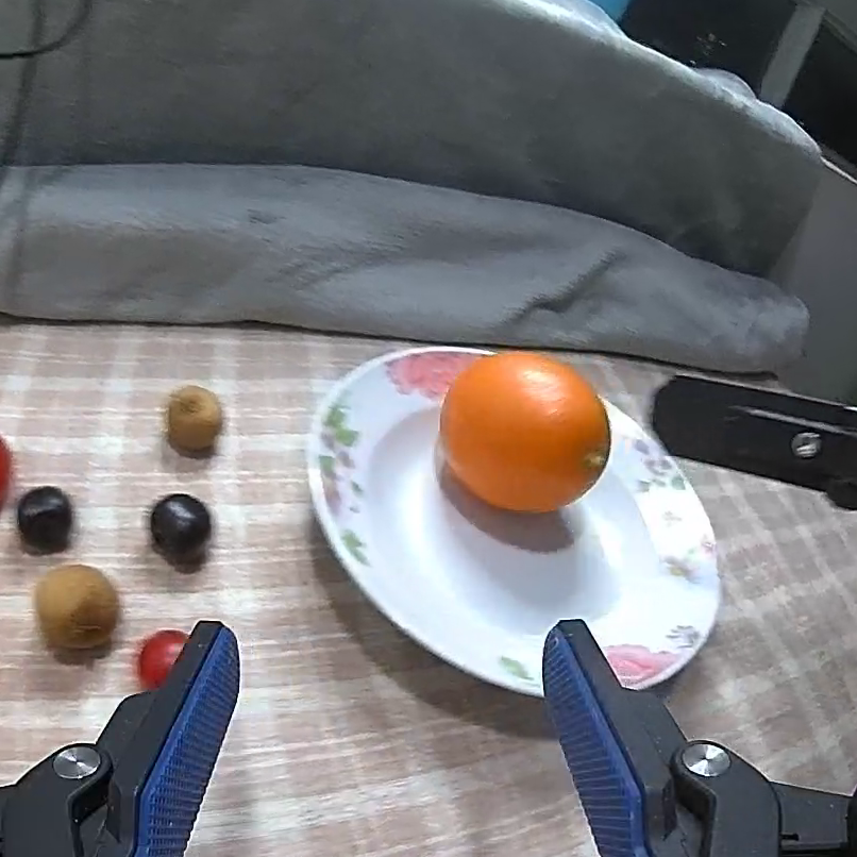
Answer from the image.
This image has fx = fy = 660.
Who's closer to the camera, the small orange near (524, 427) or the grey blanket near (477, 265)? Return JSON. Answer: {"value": "small orange"}
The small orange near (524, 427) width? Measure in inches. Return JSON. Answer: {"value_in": 2.6}
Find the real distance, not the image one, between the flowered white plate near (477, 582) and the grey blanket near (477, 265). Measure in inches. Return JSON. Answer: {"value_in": 7.9}
